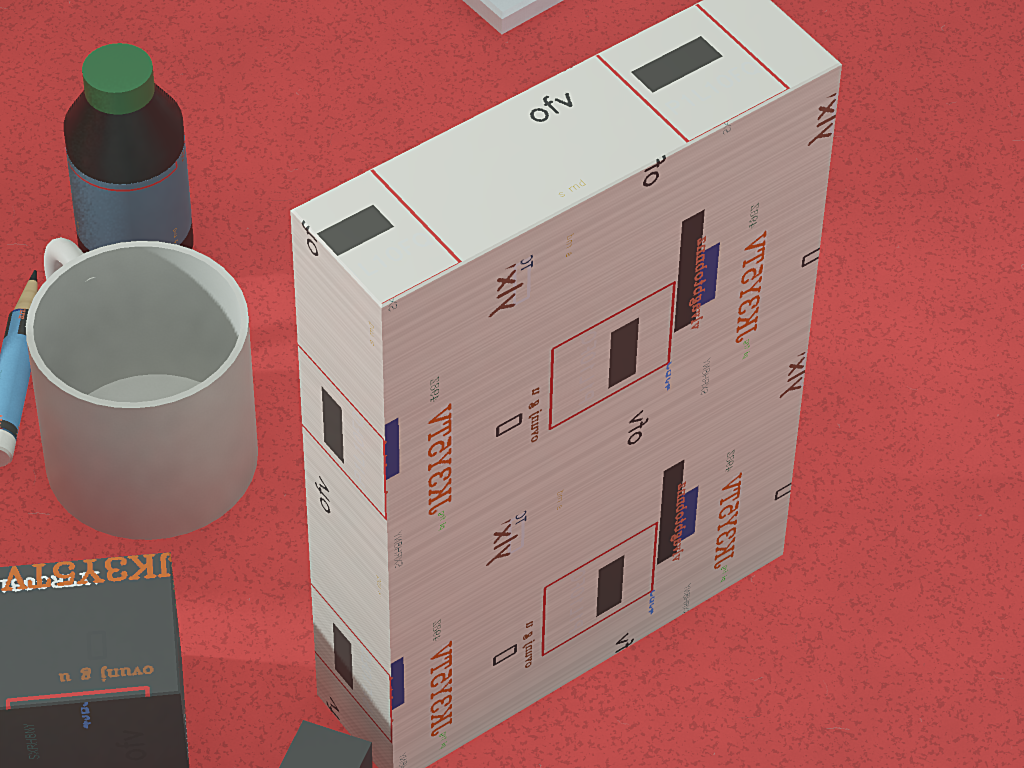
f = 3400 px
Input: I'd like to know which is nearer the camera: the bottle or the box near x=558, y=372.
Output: the box
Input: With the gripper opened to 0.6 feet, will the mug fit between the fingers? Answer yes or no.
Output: yes
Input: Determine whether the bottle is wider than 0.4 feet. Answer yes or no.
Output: no
